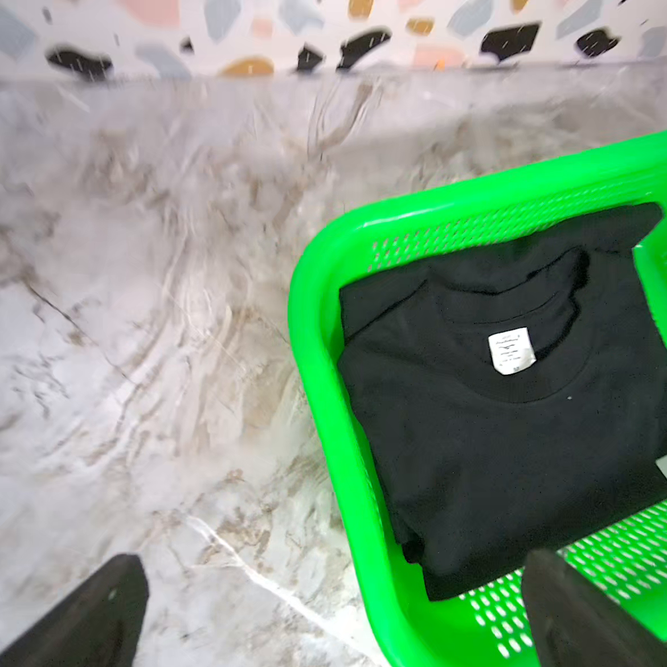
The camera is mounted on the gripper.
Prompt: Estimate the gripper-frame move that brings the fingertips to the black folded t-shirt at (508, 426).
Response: right by 4.9 in, down by 3.2 in, forward by 6.4 in

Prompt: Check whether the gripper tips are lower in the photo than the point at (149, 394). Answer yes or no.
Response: yes

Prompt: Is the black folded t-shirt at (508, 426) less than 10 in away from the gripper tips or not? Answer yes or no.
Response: yes

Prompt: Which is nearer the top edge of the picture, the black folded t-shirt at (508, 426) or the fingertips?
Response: the black folded t-shirt at (508, 426)

